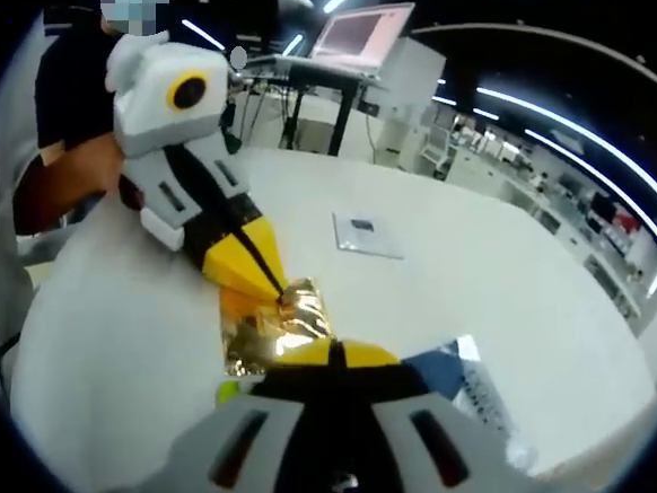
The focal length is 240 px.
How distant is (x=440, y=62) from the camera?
3.313 metres

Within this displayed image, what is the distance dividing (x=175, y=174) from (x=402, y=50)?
4.932m

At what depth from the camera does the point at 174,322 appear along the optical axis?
111mm

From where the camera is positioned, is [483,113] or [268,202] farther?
[483,113]

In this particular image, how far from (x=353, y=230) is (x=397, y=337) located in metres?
0.118

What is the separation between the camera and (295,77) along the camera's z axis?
0.456 m

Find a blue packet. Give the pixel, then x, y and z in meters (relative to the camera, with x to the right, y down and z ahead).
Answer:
(448,376), at (0.073, 0.081, 0.117)

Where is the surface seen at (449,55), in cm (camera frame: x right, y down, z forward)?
(248.6, -394.6, 323.8)

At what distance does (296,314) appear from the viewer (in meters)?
0.148

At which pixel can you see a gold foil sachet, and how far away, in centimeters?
(271, 331), 13.5 centimeters

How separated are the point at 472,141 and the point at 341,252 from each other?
18.144 feet

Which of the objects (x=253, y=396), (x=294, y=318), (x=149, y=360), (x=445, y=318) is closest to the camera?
(x=253, y=396)

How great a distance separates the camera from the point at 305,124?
172.5 cm

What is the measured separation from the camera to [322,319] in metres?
0.147

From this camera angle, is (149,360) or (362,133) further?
(362,133)

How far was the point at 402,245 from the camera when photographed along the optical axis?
23.5cm

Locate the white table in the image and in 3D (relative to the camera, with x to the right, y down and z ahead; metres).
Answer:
(450, 274), at (0.122, 0.029, 0.215)

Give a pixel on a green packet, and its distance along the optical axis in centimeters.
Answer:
(226,392), 9.7 centimeters

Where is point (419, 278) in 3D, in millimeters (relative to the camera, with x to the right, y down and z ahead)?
(80, 28, 198)

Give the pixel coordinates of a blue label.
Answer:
(367,235)

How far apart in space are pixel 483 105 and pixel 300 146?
478.7 centimetres

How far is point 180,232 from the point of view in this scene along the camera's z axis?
120mm
